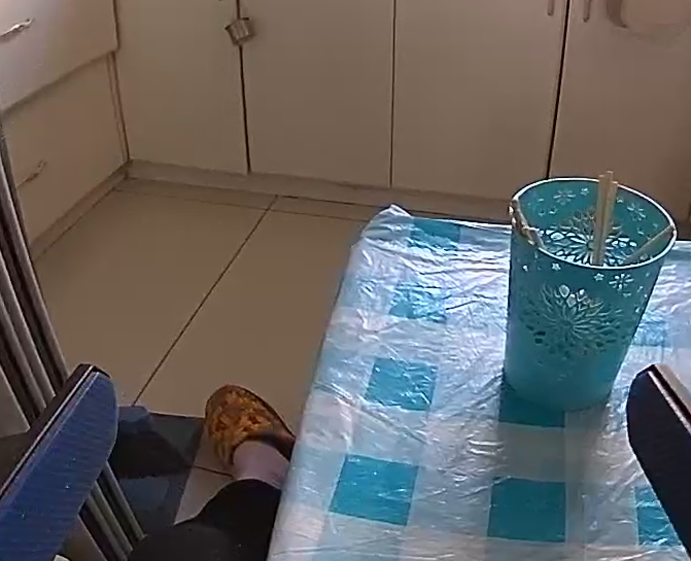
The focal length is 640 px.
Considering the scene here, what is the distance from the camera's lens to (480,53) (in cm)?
127.5

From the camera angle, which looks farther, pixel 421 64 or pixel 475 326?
pixel 421 64

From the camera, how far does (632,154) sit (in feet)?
4.312

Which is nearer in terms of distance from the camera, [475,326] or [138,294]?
[475,326]

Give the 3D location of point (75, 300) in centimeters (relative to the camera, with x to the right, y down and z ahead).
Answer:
(-59.3, 5.6, 131.2)

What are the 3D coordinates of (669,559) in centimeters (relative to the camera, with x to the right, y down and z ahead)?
(22.2, 20.5, 37.4)

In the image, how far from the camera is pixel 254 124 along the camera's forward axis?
1523 millimetres

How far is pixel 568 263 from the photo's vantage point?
0.411 metres

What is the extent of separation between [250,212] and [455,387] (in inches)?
44.73

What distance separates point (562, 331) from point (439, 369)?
133 millimetres

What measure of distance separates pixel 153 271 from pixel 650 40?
120.1cm

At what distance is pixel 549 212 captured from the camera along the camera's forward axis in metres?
0.511

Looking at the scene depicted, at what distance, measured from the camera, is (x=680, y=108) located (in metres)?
1.214

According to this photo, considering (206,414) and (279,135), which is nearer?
(206,414)

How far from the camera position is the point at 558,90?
1275mm

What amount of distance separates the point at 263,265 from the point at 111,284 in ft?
1.140

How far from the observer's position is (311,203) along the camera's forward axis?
1.610 metres

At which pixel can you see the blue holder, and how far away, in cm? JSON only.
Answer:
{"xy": [583, 307], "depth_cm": 42.7}
